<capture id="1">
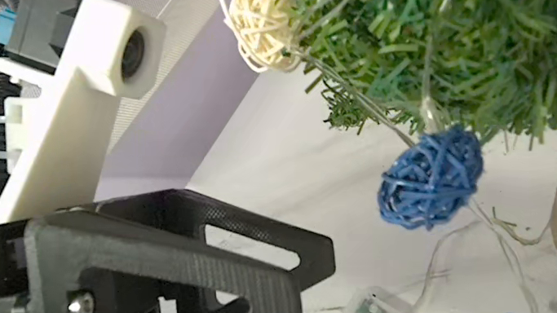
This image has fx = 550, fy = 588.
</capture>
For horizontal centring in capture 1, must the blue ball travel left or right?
left
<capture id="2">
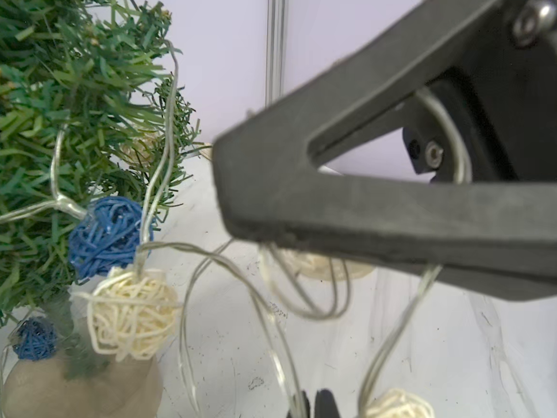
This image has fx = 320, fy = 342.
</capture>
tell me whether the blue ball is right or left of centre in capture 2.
left
